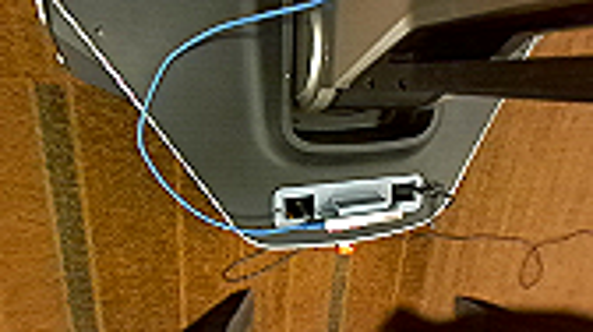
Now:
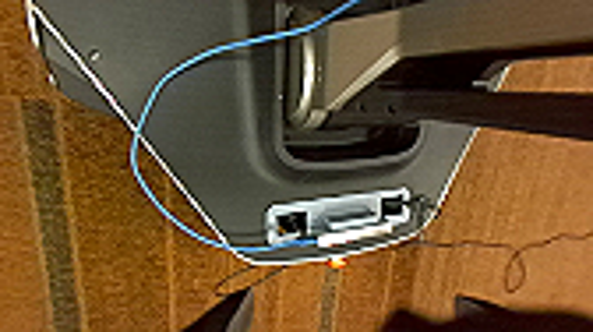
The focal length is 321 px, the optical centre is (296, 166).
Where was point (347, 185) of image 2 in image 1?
[356, 170]
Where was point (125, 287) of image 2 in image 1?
[137, 271]
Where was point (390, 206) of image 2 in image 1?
[400, 193]
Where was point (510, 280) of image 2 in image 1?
[525, 275]
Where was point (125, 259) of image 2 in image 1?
[136, 243]
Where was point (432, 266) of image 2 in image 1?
[445, 259]
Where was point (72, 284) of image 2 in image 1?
[86, 266]
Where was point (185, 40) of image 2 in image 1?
[191, 17]
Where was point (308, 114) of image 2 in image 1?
[315, 94]
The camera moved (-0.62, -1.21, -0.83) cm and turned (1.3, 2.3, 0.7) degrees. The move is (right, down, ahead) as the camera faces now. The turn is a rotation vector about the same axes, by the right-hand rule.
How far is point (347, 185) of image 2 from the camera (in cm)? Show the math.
Match in image 1: (356, 170)
Lens distortion: small
Without the rotation = (356, 170) rotated by (-1.3, -2.3, -0.7) degrees = (343, 177)
Parallax in y = 177 - 185 = -8 px, too small to triangulate
Depth ≈ 44.4 cm
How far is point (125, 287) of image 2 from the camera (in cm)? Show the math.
Match in image 1: (137, 271)
Lens distortion: small
Without the rotation = (137, 271) rotated by (-1.3, -2.3, -0.7) degrees = (121, 284)
Parallax in x = 121 - 125 = -4 px, too small to triangulate
Depth ≈ 71.0 cm
